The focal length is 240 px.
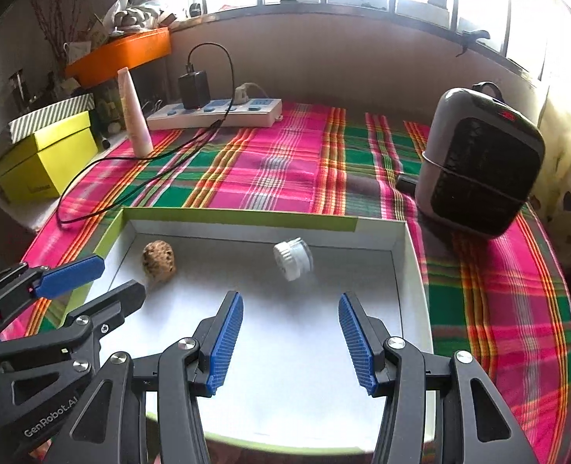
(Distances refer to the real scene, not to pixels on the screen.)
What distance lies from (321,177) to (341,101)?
31.4cm

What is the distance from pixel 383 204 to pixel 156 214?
21.3 centimetres

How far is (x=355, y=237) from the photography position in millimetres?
175

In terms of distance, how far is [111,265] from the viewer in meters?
0.17

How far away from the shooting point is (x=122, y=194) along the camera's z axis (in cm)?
25.2

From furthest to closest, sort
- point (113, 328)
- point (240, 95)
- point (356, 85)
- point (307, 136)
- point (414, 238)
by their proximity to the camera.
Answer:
point (356, 85)
point (240, 95)
point (307, 136)
point (414, 238)
point (113, 328)

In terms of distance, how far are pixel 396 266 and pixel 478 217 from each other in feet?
0.33

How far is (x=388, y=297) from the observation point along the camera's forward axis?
0.517ft

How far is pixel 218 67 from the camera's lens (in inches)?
17.65

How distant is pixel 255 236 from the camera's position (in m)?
0.19

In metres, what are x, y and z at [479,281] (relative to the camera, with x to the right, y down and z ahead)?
(0.174, 0.043, 0.159)

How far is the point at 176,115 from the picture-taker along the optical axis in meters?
0.36

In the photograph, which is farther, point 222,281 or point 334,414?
point 222,281

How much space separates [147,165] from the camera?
29.4cm

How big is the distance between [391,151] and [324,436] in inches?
12.95

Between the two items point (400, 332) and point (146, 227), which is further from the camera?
point (146, 227)

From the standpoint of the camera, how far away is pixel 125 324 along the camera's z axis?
0.14 m

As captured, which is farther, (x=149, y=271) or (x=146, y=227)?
(x=146, y=227)

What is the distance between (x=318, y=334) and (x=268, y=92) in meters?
0.51

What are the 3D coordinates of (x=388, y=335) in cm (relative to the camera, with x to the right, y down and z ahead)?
(4.0, 4.0, 8.0)

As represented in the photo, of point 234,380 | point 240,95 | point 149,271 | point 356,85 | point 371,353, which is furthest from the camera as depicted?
point 356,85

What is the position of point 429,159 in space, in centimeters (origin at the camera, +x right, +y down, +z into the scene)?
(12.5, -6.4, 17.5)

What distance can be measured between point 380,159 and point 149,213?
0.886ft
